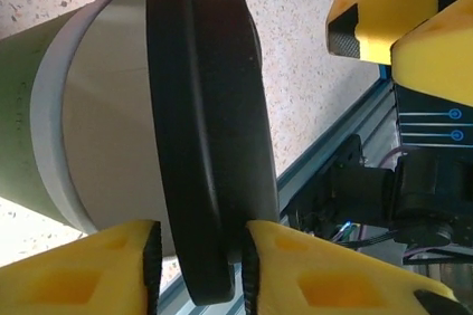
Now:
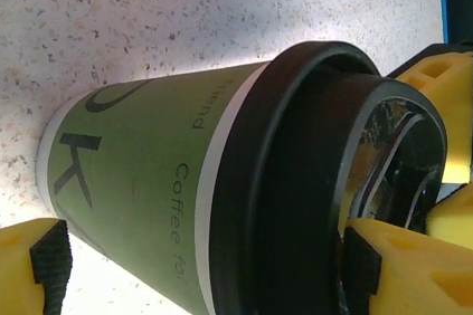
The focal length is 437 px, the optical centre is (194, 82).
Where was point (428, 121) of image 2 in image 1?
moved
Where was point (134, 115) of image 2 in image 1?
out of view
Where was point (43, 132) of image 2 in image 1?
out of view
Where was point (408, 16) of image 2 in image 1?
out of view
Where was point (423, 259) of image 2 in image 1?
on the gripper
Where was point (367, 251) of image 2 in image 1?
on the gripper
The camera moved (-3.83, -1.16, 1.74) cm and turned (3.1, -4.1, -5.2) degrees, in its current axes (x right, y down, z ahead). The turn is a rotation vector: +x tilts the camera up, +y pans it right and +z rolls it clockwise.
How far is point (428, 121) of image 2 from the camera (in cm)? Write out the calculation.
Same point in image 1: it moved, so can't triangulate
Depth by eye ≈ 11.7 cm
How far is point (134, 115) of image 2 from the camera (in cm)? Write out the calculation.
Same point in image 1: out of view, so can't triangulate
Depth by eye ≈ 12.7 cm
